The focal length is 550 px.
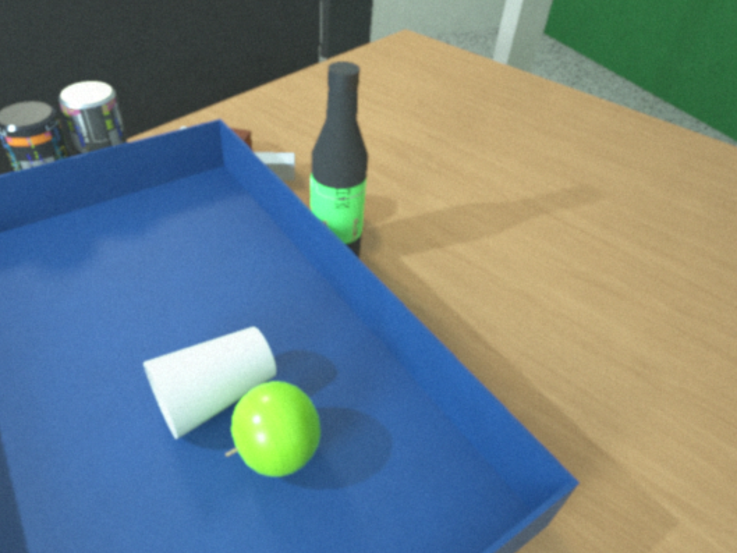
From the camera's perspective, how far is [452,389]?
0.48 m

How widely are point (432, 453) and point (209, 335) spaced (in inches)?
9.75

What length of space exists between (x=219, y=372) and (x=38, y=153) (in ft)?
1.25

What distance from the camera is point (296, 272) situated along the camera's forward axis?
0.63 metres

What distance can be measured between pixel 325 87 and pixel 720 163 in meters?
0.66

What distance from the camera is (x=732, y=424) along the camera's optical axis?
1.749ft

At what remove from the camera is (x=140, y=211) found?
68.7 centimetres

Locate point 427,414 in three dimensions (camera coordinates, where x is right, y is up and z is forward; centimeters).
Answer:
(5.3, -12.7, 50.9)

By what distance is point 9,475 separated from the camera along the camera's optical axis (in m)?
0.43

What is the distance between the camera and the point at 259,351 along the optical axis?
474 millimetres

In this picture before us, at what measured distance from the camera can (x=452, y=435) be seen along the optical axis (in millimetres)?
496

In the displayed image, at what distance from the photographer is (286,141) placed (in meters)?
0.84

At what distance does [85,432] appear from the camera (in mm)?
467

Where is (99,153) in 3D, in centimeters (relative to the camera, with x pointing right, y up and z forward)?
(-33.0, 15.0, 65.2)

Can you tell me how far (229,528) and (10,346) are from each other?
0.29 m

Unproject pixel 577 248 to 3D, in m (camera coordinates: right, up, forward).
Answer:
(0.263, 0.035, 0.702)
